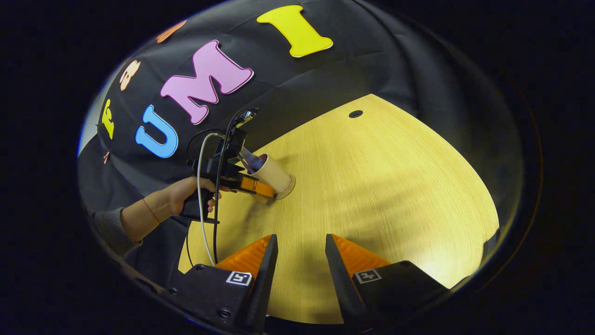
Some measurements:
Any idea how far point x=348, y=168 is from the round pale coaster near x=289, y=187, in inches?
6.3 inches
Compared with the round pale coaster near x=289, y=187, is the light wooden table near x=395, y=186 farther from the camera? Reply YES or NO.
NO
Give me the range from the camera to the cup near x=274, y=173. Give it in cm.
35.4 centimetres
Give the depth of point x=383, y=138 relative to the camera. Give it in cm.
30.9 centimetres
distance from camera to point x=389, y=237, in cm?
17.3 centimetres
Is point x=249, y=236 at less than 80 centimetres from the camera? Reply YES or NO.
YES
